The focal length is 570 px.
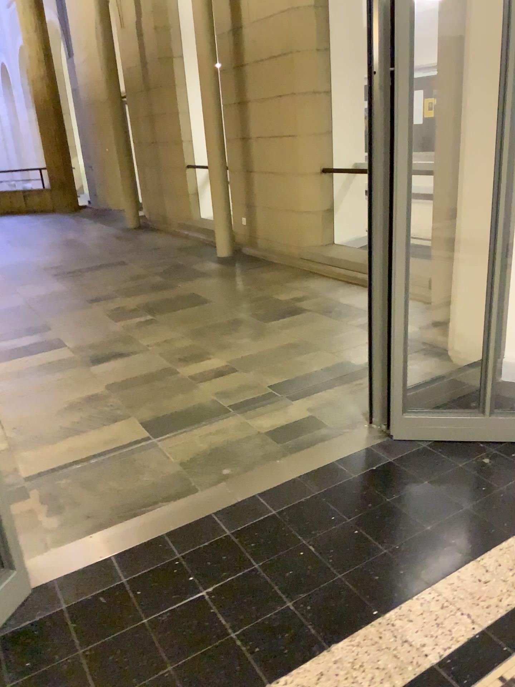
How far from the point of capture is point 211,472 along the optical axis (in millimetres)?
2490

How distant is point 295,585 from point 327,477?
0.61m

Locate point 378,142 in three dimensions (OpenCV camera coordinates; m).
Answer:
(0.49, -0.78, 2.28)

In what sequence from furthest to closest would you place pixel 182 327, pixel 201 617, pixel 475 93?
1. pixel 182 327
2. pixel 475 93
3. pixel 201 617

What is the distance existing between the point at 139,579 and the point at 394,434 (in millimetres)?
1323

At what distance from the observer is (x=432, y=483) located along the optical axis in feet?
7.51

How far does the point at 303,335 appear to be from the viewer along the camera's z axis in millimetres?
4047

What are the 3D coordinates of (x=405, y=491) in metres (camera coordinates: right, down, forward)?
(0.59, 0.62, 2.25)

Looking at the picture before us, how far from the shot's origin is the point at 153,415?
10.00 feet

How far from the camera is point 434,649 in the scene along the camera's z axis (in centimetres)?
158

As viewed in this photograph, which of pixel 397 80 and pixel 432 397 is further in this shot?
pixel 432 397

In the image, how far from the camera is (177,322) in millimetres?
4516

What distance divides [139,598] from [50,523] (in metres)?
0.59

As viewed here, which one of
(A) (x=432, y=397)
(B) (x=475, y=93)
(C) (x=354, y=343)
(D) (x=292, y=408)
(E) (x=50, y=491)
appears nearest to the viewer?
(B) (x=475, y=93)

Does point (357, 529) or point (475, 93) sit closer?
point (357, 529)

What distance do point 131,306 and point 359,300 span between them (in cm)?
198

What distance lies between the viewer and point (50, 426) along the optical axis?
3.02 meters

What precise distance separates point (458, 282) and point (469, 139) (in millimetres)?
1047

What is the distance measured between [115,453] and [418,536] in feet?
4.72

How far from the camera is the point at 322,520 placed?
2127mm

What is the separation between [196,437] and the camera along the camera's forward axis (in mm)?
2789

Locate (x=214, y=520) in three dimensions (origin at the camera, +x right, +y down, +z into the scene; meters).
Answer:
(-0.16, 0.71, 2.17)

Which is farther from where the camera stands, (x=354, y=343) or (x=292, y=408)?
(x=354, y=343)
